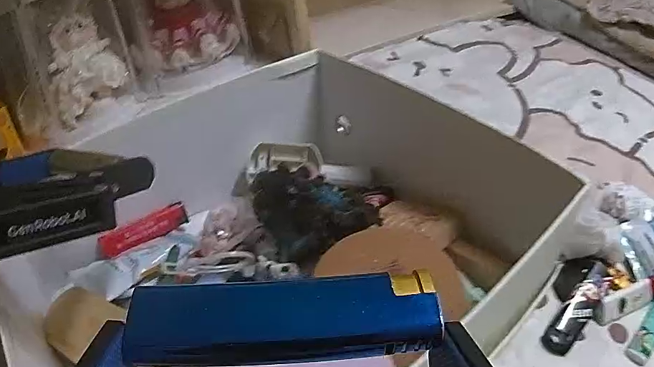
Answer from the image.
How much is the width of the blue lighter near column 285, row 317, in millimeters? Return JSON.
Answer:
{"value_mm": 21}
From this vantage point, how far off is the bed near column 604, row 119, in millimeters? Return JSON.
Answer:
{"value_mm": 484}
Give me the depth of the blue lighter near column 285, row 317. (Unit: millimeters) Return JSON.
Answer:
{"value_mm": 105}
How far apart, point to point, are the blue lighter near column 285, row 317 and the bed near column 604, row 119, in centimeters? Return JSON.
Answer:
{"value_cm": 59.9}
